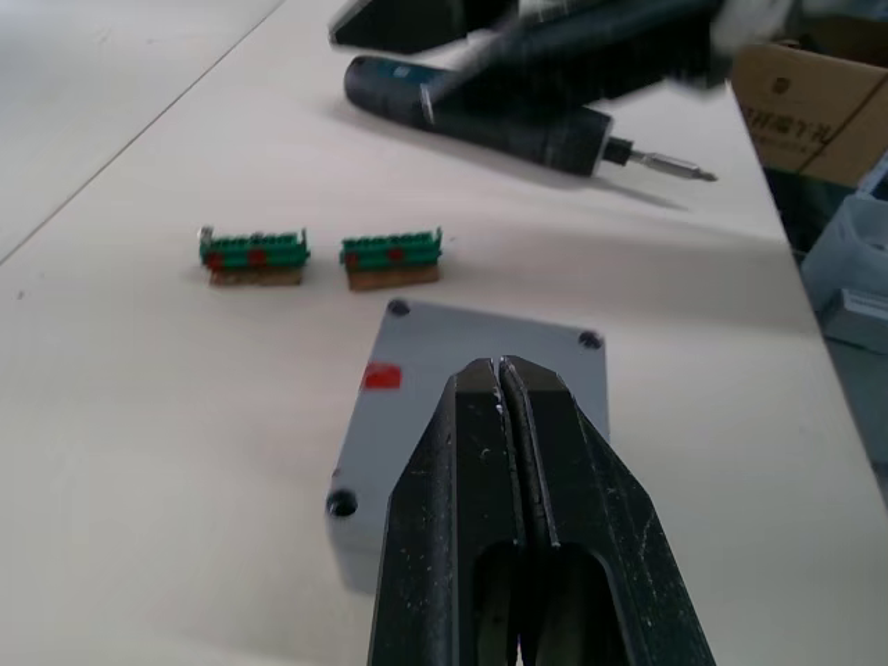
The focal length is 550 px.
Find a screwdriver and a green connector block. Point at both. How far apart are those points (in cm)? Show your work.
Screwdriver: at (569, 142), depth ≈ 31.7 cm
Green connector block: at (368, 253), depth ≈ 25.7 cm
Difference across the image ≈ 13.1 cm
Depth difference = 31.7 − 25.7 = 6.0 cm
Straight-line distance = √(difference across the image² + depth difference²) = √(13.1² + 6.0²) = 14.4 cm
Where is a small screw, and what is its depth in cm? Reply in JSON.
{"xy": [590, 339], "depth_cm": 18.3}
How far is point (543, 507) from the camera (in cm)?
6.1
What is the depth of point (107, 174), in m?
0.307
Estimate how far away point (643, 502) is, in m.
0.064
